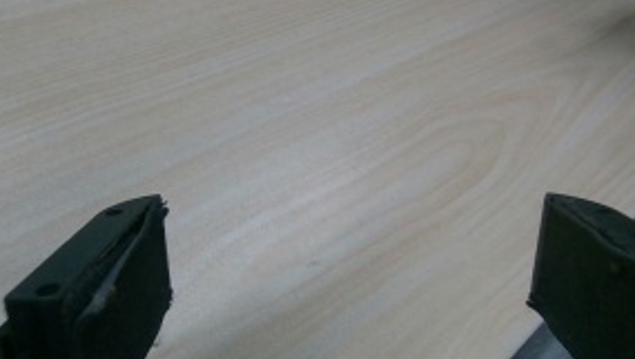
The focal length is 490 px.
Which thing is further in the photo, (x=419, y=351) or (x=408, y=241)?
(x=408, y=241)

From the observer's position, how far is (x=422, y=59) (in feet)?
0.727

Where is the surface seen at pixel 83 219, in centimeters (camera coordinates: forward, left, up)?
(13.8, 6.7, -1.2)

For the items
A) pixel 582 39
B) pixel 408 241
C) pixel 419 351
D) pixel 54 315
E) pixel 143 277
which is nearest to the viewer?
pixel 54 315

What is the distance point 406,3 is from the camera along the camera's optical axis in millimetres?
243

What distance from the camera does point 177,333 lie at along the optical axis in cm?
12.8

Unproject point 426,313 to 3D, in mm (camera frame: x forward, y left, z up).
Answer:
(151, -34, -42)

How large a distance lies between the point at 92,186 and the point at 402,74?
133 millimetres

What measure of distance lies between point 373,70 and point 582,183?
10.1cm

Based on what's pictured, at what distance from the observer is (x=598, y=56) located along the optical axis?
10.45 inches

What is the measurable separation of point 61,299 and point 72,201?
89mm

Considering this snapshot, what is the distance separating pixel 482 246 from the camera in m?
0.172

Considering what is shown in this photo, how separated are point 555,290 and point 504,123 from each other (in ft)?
0.454

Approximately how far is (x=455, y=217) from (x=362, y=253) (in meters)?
0.042

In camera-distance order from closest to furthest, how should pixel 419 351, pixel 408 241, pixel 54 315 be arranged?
pixel 54 315 → pixel 419 351 → pixel 408 241

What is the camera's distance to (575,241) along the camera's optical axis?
0.082 m

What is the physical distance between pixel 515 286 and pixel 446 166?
0.051m

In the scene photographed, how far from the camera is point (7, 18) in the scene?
171mm

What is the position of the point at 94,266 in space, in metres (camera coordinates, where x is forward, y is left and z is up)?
(0.070, 0.033, -0.013)

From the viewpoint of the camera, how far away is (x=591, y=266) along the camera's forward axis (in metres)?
0.078

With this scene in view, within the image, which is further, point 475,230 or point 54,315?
point 475,230

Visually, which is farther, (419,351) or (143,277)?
(419,351)

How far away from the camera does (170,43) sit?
0.607 feet
